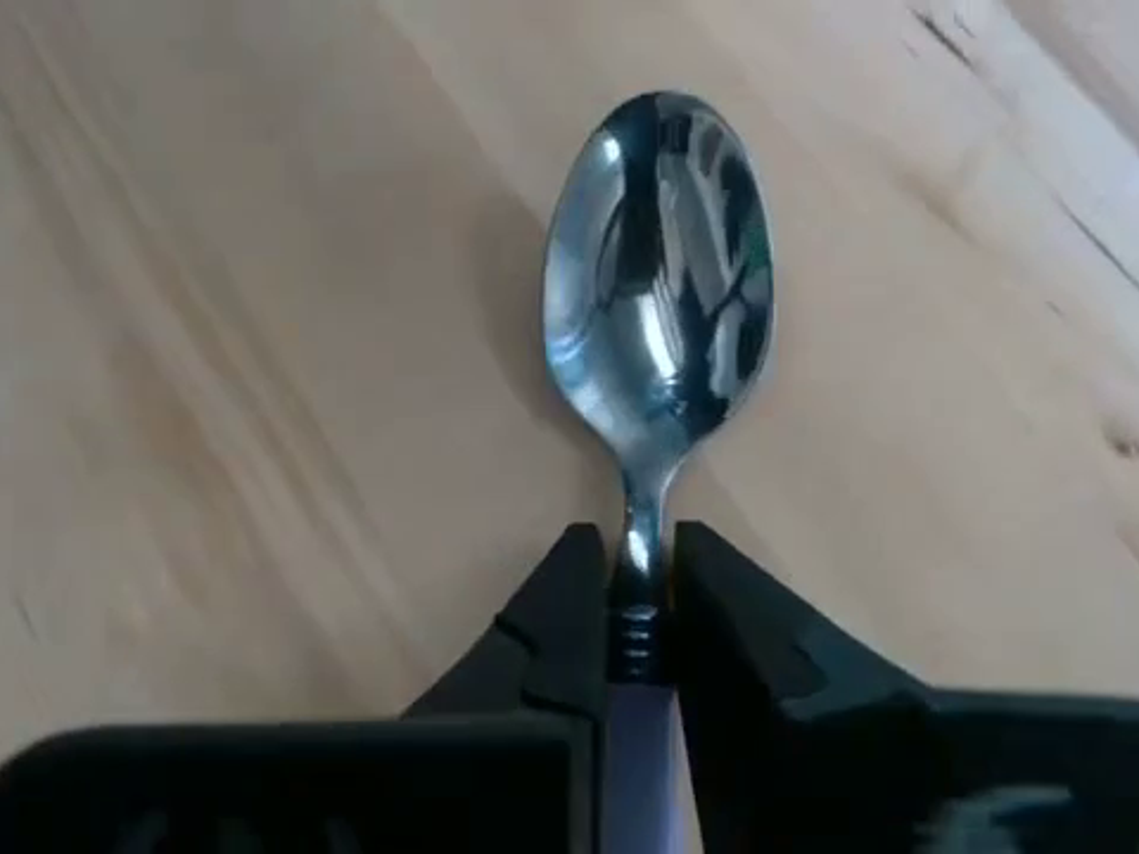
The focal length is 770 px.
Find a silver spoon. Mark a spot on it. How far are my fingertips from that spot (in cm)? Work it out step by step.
Where the fingertips would meet: pixel (634, 560), depth ≈ 10.9 cm
Silver spoon: pixel (658, 250), depth ≈ 10.1 cm
Ahead = object depth − fingertip depth = 10.1 − 10.9 = -0.8 cm
Right of the fingertips ≈ 0.2 cm
Down from the fingertips ≈ -4.2 cm
Total distance = √(ahead² + right² + down²) = √((-0.8)² + 0.2² + (-4.2)²) = 4.3 cm
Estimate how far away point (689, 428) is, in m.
0.099
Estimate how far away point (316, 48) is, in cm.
11.8
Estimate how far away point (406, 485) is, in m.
0.106
